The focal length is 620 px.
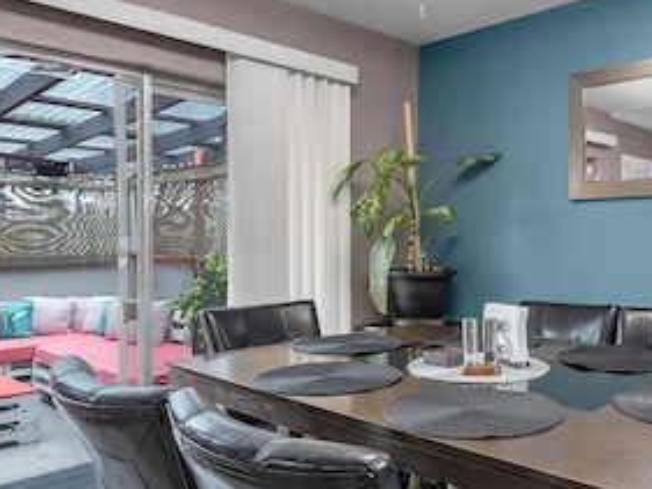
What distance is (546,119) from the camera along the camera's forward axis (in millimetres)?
3029

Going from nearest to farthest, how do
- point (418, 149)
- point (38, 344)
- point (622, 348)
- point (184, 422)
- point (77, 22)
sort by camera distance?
point (184, 422), point (622, 348), point (77, 22), point (418, 149), point (38, 344)

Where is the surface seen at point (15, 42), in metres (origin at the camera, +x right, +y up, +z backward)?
(-1.07, 0.73, -2.53)

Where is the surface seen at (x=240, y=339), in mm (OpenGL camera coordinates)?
(-291, -357, -2434)

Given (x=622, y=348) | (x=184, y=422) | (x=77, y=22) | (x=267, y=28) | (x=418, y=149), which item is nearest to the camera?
(x=184, y=422)

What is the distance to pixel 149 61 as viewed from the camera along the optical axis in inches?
111

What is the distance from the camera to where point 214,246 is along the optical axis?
3305 mm

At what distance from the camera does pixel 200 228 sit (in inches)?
131

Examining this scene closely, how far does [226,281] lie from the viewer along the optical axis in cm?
318

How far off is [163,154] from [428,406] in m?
2.18

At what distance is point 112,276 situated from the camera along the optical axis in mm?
3155

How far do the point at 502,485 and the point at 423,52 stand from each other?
3.22m

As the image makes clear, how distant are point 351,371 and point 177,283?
175 cm

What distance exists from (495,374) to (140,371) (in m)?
1.78

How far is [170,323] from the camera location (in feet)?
11.7

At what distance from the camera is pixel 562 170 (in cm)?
296

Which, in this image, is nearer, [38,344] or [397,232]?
[397,232]

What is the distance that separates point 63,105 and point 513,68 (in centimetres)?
258

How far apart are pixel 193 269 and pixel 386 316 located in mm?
1019

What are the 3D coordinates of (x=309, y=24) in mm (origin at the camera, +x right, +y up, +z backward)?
(-50, 1140, -3311)

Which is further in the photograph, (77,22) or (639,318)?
(77,22)

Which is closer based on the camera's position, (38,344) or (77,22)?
(77,22)

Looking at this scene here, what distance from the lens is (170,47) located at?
290 cm
